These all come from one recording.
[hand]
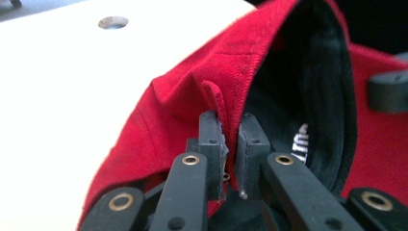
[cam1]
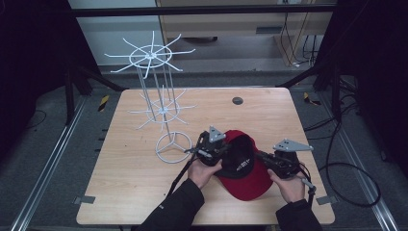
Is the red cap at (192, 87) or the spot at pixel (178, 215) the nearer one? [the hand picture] the spot at pixel (178, 215)
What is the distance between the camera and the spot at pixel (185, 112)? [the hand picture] 14.8cm
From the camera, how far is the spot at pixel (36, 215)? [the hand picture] 16.4cm
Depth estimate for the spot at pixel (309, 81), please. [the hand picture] 11.9cm
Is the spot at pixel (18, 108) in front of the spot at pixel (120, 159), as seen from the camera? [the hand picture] no
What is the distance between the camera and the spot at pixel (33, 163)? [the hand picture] 18.8cm
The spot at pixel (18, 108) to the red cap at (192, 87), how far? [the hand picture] 21.6cm
